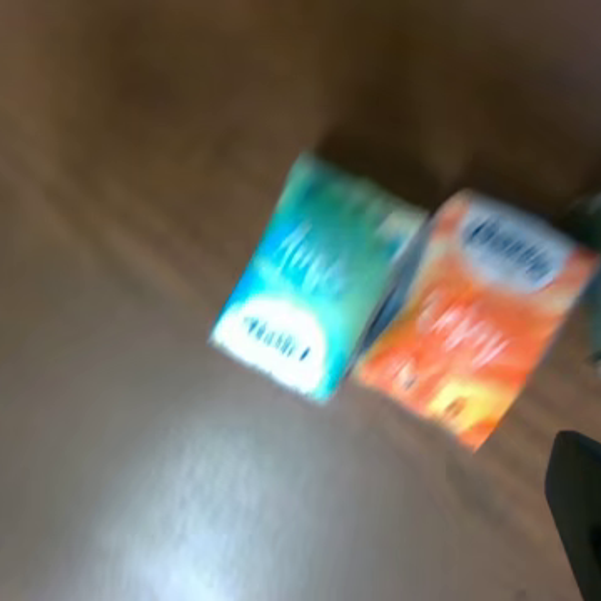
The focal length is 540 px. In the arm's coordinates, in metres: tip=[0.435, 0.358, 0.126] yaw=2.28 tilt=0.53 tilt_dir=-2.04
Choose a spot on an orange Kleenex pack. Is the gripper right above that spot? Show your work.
Orange Kleenex pack: at (471, 316)
Spot straight below the gripper: (324, 401)
Gap right in the picture ≈ 0.051 m
Gap up in the picture ≈ 0.034 m
Picture right, in the arm's axes = (cos(yaw), sin(yaw)) = (cos(2.28), sin(2.28)) = (-0.651, 0.759)
Picture up, in the arm's axes = (-sin(yaw), cos(yaw)) = (-0.759, -0.651)
Move = gap right × picture right + gap up × picture up = 0.051 × (-0.651, 0.759) + 0.034 × (-0.759, -0.651) = (-0.059, 0.017) m
Goal = tip + move = (0.435, 0.358) + (-0.059, 0.017) = (0.376, 0.375) m
Distance to move = √((-0.059)² + 0.017²) = 0.061 m
Lined up (within 0.02 m)? 0.061 ≥ 0.02, so no
